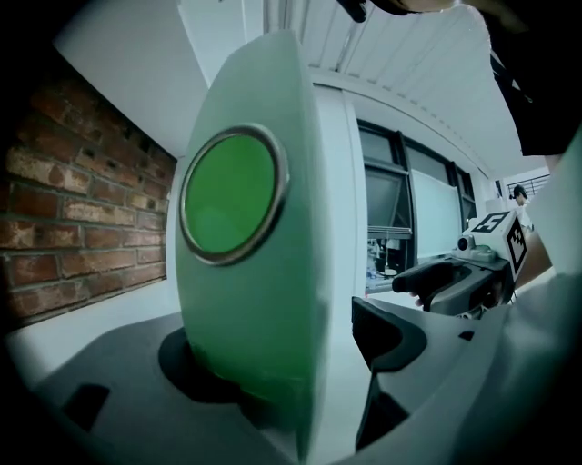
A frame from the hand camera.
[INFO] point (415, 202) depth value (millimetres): 1442
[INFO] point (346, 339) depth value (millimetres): 930
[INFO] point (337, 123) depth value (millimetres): 1080
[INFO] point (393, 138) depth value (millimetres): 1575
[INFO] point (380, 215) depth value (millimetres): 1472
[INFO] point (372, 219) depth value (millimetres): 1442
